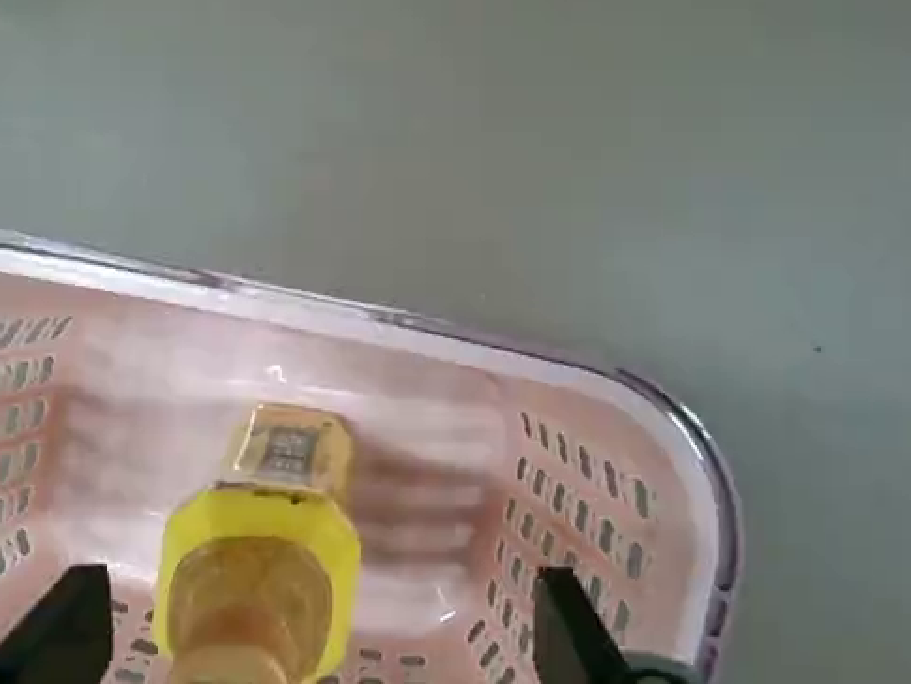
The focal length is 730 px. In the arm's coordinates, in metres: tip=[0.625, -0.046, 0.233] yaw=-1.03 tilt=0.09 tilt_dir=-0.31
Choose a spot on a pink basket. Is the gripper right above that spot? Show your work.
Pink basket: pixel (0, 404)
Spot straight below the gripper: (328, 412)
Offset right in the image ≈ -0.144 m
Offset up in the image ≈ 0.012 m
Image right, in the arm's axes = (cos(yaw), sin(yaw)) = (cos(-1.03), sin(-1.03)) = (0.515, -0.857)
Image up, in the arm's axes = (-sin(yaw), cos(yaw)) = (0.857, 0.515)
Move = offset right × image right + offset up × image up = -0.144 × (0.515, -0.857) + 0.012 × (0.857, 0.515) = (-0.064, 0.130) m
Target = tip + move = (0.625, -0.046) + (-0.064, 0.130) = (0.561, 0.084) m
Length of the move = √((-0.064)² + 0.130²) = 0.145 m
Lined up (within 0.02 m)? 0.145 ≥ 0.02, so no
